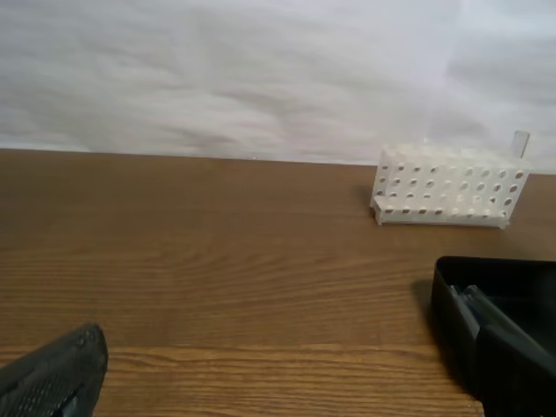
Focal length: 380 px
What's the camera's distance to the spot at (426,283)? 389 millimetres
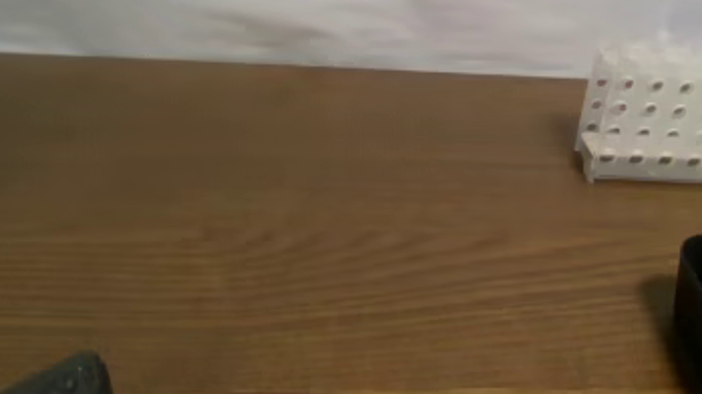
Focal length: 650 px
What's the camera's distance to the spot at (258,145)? 504 millimetres
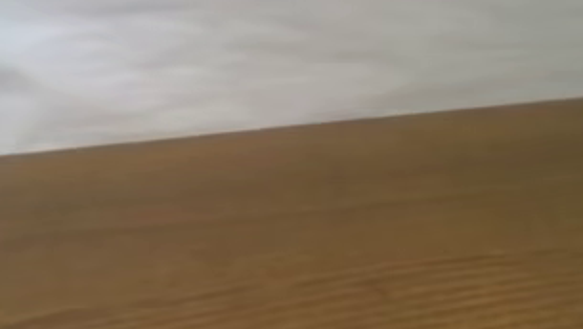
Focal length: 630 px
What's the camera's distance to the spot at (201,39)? 595 millimetres
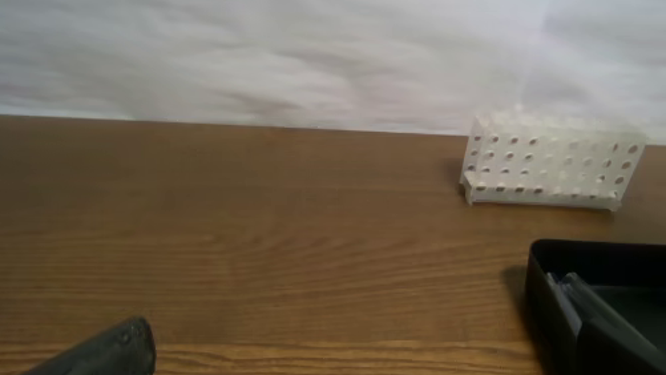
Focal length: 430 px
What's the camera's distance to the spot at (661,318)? 334 millimetres
